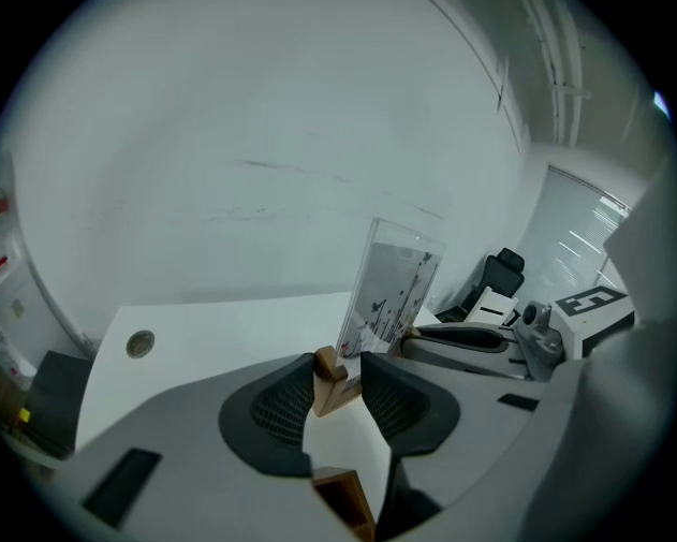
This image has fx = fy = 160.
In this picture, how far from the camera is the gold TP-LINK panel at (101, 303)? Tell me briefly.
There isn't a gold TP-LINK panel in this view.

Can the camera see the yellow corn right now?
No

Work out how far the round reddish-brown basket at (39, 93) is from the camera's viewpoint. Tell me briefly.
No round reddish-brown basket in view, so I can't say.

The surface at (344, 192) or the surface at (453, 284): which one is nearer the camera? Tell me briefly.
The surface at (344, 192) is nearer.

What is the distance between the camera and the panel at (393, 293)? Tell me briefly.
The depth is 9.3 cm.

